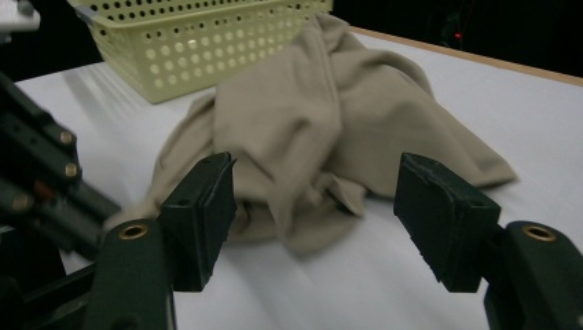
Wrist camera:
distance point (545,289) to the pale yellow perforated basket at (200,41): 34.2 centimeters
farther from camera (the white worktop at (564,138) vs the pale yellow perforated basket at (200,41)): the pale yellow perforated basket
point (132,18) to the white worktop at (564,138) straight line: 54.1 centimeters
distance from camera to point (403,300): 14.9 centimeters
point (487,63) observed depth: 45.6 centimeters
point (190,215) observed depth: 6.9 centimeters
